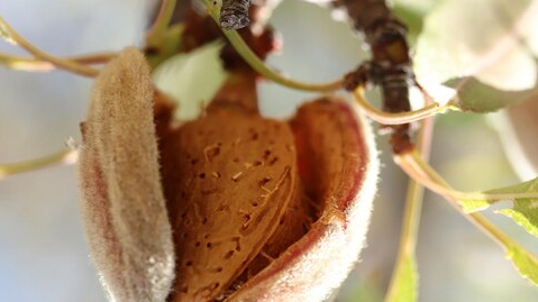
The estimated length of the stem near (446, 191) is 2.1 cm.
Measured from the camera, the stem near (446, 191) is 18.5 cm away.
